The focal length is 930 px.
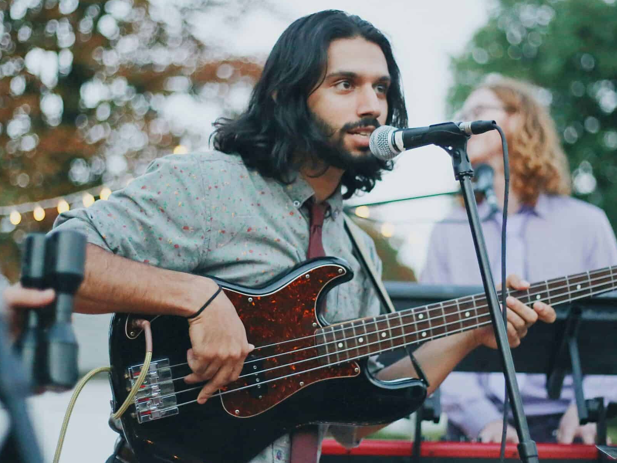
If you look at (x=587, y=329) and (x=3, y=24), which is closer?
(x=587, y=329)

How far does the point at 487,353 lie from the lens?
3.43 m

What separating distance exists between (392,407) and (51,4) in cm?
981

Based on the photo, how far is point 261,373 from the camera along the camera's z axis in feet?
8.41

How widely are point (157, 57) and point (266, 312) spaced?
391 inches

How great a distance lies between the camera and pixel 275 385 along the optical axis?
258 centimetres

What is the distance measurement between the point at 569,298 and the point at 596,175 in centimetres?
1535

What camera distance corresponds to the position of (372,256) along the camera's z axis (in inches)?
121

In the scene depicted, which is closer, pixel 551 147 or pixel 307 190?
pixel 307 190

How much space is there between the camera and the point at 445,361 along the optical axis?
9.55 feet

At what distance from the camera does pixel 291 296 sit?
2625 mm

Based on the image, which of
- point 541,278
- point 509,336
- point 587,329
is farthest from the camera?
point 541,278

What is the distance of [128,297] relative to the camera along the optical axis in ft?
7.77

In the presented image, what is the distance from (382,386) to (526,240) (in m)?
1.68

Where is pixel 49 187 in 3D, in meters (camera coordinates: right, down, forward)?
(-2.98, -0.51, 10.78)

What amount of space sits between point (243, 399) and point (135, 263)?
477mm

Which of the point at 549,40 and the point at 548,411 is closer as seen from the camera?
the point at 548,411

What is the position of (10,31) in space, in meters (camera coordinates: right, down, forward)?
(-3.49, -2.34, 11.00)

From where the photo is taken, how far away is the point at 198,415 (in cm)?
250

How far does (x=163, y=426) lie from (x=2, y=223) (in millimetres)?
7447

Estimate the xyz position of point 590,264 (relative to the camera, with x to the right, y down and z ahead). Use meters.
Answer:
(1.21, 0.14, 4.00)

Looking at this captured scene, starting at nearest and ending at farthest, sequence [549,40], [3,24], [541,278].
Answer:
[541,278], [3,24], [549,40]

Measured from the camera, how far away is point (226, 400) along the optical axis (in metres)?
2.53
